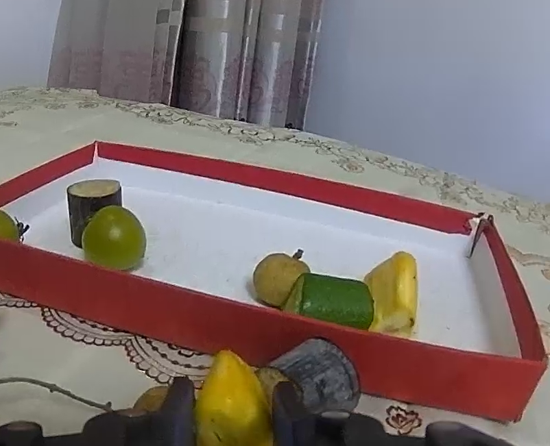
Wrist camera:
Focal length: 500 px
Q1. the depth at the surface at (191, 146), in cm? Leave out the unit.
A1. 53.7

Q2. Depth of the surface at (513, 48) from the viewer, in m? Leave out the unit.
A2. 1.022

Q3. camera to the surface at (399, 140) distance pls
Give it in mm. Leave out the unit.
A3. 1268

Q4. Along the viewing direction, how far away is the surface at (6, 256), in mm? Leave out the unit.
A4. 228

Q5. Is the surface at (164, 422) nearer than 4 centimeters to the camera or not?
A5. No

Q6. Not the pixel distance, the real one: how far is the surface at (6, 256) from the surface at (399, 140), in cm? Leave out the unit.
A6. 115.5

